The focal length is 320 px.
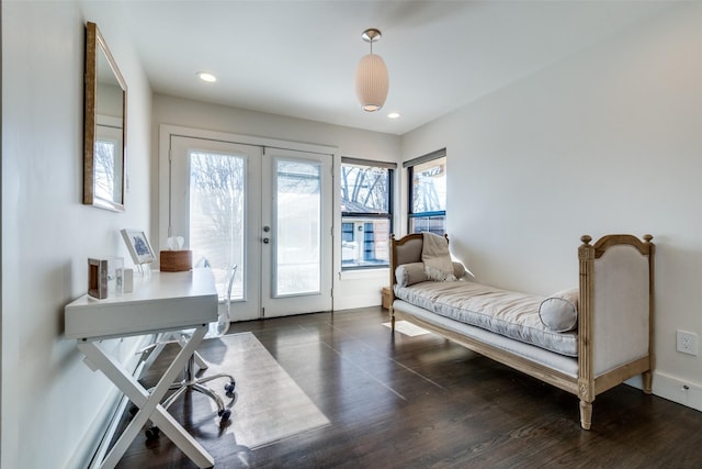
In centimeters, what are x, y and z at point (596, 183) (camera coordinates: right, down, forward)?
(179, -37, 236)

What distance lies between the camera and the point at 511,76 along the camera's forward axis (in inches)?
113

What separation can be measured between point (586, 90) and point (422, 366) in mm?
2400

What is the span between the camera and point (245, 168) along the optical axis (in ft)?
11.9

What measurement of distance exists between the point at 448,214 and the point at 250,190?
2.28 meters

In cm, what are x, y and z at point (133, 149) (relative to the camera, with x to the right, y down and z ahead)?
(-160, -62, 238)

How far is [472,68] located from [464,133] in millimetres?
869

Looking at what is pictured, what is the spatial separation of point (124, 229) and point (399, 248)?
236cm

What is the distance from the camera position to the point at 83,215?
1.41 m

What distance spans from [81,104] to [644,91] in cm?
315

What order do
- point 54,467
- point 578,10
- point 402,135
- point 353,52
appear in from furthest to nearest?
1. point 402,135
2. point 353,52
3. point 578,10
4. point 54,467

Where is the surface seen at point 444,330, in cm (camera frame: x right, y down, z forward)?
(76, 78, 263)

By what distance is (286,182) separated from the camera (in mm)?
3867

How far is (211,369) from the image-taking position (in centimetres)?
239

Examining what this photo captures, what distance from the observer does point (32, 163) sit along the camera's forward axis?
3.18ft

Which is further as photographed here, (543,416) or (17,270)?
(543,416)

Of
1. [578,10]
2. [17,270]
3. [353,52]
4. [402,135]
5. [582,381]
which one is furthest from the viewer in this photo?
[402,135]

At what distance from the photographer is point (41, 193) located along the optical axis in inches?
40.6

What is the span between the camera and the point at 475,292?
273 cm

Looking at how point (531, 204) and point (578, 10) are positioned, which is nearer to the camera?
point (578, 10)

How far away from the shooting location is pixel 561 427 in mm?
1677

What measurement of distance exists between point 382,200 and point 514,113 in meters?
2.04
